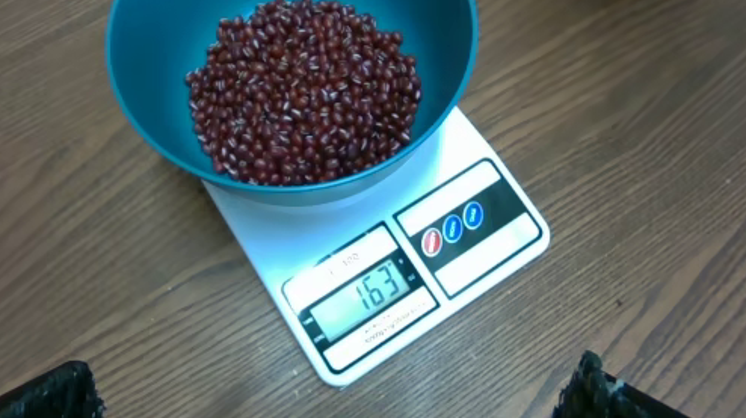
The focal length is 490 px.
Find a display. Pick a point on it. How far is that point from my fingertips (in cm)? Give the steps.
Where the fingertips would meet: pixel (333, 390), depth ≈ 9.5 cm
Display: pixel (378, 288), depth ≈ 26.5 cm
Ahead = object depth − fingertip depth = 26.5 − 9.5 = 17.0 cm
Right of the fingertips ≈ 2.2 cm
Down from the fingertips ≈ 0.5 cm
Distance = √(ahead² + right² + down²) = √(17.0² + 2.2² + 0.5²) = 17.1 cm
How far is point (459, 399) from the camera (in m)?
0.262
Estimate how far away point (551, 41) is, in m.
0.337
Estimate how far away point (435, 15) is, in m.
0.255
